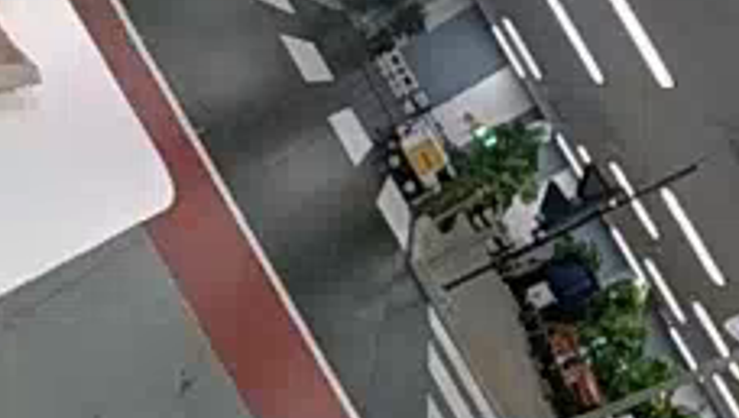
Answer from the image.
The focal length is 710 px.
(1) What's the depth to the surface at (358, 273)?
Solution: Depth: 16 feet.
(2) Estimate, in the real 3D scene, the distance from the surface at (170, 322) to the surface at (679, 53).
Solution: That's roughly 16 feet.
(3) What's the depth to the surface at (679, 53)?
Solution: 19 feet from the camera.
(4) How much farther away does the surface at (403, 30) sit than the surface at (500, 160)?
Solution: Around 13 feet, I think.
